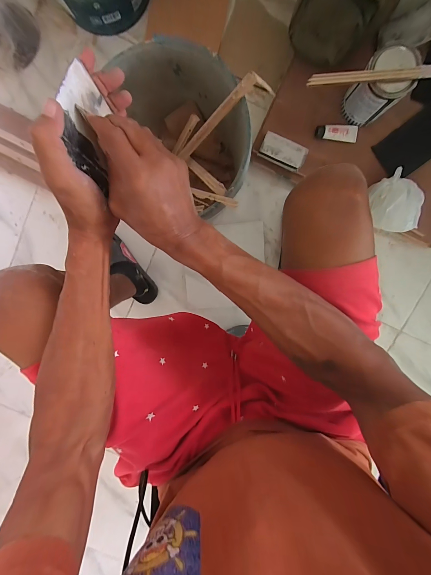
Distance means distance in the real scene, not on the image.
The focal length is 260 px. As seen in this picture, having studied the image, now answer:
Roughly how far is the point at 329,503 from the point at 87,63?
43.7cm

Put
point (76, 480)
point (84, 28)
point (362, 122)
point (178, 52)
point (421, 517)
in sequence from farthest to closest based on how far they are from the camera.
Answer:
point (84, 28)
point (362, 122)
point (178, 52)
point (76, 480)
point (421, 517)

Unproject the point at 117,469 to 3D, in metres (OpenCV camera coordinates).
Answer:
(-0.160, 0.297, 0.421)

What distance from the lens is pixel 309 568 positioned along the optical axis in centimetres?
17.2

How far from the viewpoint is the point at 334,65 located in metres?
0.569

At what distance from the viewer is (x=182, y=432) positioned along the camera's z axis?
37.6 cm

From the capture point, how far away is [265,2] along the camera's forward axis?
0.672 metres

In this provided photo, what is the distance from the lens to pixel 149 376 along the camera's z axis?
0.379 meters

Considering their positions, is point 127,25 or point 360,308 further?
point 127,25

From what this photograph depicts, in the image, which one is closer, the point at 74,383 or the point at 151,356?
the point at 74,383

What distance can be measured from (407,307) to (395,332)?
84mm

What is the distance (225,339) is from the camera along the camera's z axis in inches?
20.25

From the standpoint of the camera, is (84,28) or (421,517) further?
(84,28)

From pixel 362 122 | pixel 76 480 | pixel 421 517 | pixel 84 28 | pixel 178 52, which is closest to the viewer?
pixel 421 517

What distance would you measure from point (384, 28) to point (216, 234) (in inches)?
28.31

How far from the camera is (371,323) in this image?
1.060 ft

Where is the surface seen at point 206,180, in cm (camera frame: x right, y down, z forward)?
(-1.6, -19.5, 47.0)

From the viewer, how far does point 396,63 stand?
0.502 metres

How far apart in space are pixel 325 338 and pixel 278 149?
0.546m

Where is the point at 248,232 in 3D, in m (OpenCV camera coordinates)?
(0.101, -0.168, 0.794)

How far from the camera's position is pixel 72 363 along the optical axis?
0.263 metres

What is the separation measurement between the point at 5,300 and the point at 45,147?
184 mm

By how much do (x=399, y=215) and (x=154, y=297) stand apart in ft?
2.213
